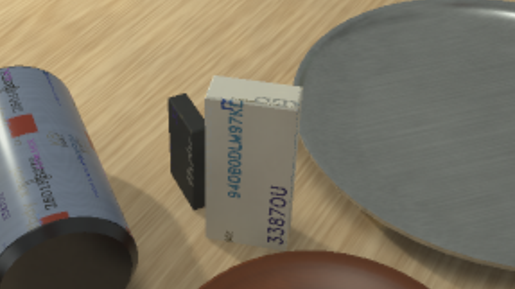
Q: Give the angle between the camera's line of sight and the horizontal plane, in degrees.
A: approx. 41°
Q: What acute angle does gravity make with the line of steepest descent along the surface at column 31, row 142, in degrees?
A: approx. 88°
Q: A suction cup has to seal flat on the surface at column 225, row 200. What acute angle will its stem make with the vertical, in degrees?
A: approx. 90°
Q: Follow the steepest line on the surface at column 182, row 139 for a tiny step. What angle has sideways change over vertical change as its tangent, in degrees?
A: approx. 0°
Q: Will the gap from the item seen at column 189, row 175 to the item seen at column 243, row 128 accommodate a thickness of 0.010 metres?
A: no
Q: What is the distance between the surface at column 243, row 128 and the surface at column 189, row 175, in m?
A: approx. 0.065 metres
